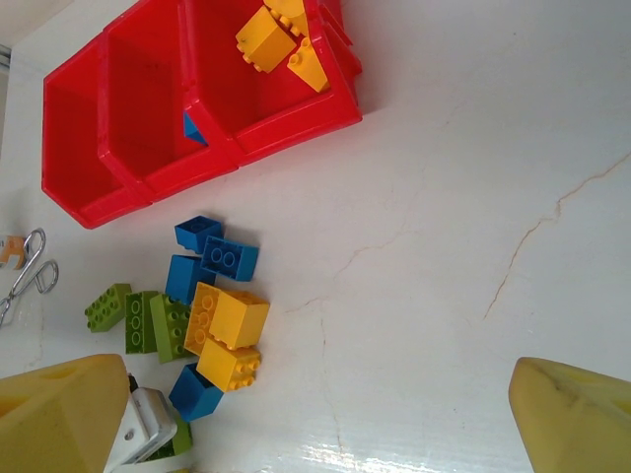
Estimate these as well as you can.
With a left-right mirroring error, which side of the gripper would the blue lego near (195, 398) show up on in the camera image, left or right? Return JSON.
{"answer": "right"}
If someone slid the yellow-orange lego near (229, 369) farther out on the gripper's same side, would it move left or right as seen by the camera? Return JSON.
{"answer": "left"}
